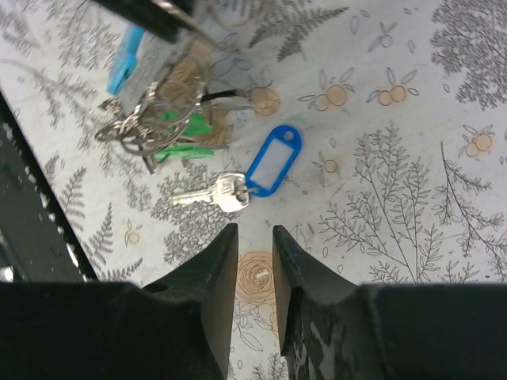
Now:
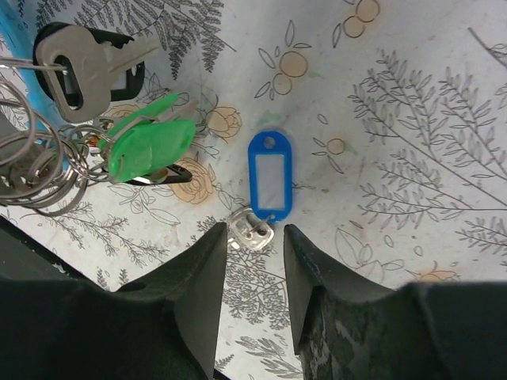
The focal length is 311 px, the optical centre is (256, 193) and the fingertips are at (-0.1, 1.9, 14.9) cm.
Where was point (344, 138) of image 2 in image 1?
[339, 163]
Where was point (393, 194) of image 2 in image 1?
[347, 219]
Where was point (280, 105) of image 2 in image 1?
[311, 115]
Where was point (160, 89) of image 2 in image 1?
[232, 47]
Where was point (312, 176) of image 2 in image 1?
[302, 177]
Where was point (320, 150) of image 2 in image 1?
[318, 162]
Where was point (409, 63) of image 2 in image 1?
[402, 141]
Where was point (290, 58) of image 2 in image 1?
[337, 90]
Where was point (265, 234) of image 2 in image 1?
[241, 202]
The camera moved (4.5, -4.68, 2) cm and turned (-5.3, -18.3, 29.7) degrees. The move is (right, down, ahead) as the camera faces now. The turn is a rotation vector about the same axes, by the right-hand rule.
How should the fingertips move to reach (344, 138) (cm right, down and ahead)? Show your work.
Same point in image 1: (339, 163)
Lens distortion: small
Corrected for the turn = (339, 163) rotated by (5.3, 18.3, -29.7) degrees = (418, 57)
Parallax in y = 57 − 138 = -81 px
Pixels from centre = 57 − 193 = -136 px
Depth = (focal length × move down − pixels from centre × move ahead) / parallax = (311 × (-4.68) − (-136) × 2) / (-81) = (-1455.48 − (-272)) / (-81) = -1183.48 / (-81) = 14.6 cm
Right of the camera = (x − centre x) × depth / focal length = (344 − 256) × 14.6 / 311 = 4.1 cm
Down from the camera = (y − centre y) × depth / focal length = (138 − 193) × 14.6 / 311 = -2.6 cm
From the fingertips = (right, down, depth) − fingertips = (4.1, -2.6, 14.6) − (-0.1, 1.9, 14.9) = (4.2, -4.5, -0.3) cm
Between the fingers? no
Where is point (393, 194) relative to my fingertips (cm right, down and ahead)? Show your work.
Same point in image 1: (347, 219)
Lens distortion: small
Corrected for the turn = (347, 219) rotated by (5.3, 18.3, -29.7) degrees = (460, 108)
Parallax in y = 108 − 194 = -86 px
Pixels from centre = 108 − 193 = -85 px
Depth = (focal length × move down − pixels from centre × move ahead) / parallax = (311 × (-4.68) − (-85) × 2) / (-86) = (-1455.48 − (-170)) / (-86) = -1285.48 / (-86) = 14.9 cm
Right of the camera = (x − centre x) × depth / focal length = (393 − 256) × 14.9 / 311 = 6.6 cm
Down from the camera = (y − centre y) × depth / focal length = (194 − 193) × 14.9 / 311 = 0.0 cm
From the fingertips = (right, down, depth) − fingertips = (6.6, 0.0, 14.9) − (-0.1, 1.9, 14.9) = (6.7, -1.9, 0.0) cm
Between the fingers? no
